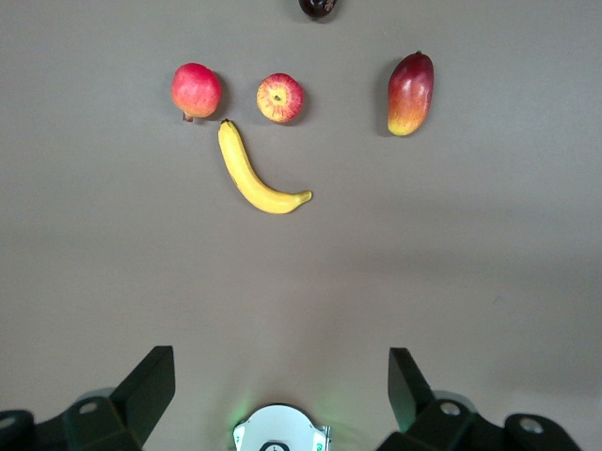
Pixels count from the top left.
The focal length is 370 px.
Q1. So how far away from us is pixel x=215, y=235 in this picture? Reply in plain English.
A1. Pixel x=215, y=235 sits about 66.4 centimetres away.

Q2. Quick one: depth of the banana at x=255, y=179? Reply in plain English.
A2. Looks like 60.9 centimetres.

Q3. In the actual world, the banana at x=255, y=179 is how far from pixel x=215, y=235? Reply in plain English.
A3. It's about 13.4 centimetres.

